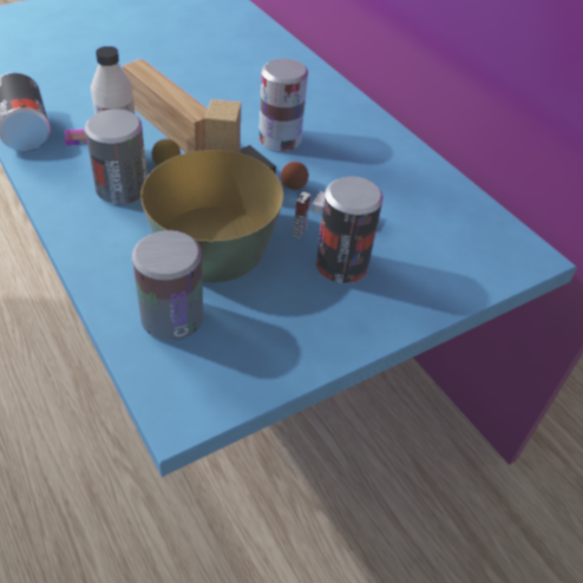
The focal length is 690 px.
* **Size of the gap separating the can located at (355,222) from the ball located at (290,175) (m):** 0.115
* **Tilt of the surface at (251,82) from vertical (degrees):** 90
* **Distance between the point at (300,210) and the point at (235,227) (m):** 0.092
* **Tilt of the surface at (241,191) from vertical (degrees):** 13
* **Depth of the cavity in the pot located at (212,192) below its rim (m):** 0.081
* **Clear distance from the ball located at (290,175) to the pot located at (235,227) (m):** 0.071
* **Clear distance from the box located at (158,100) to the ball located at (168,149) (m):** 0.017
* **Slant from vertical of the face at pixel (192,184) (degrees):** 13
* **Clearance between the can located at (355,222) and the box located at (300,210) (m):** 0.038
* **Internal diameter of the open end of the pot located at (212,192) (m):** 0.170
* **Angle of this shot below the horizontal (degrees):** 47
